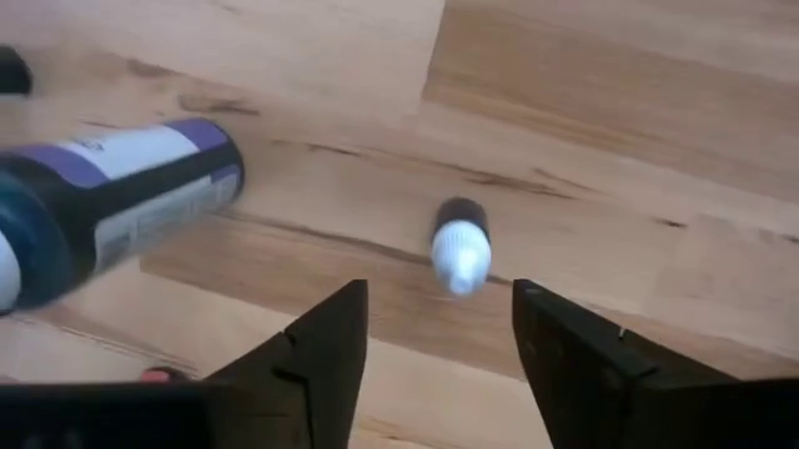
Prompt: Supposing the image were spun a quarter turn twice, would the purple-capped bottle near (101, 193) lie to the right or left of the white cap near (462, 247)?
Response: right

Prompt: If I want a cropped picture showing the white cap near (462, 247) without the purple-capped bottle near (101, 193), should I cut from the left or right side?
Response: left

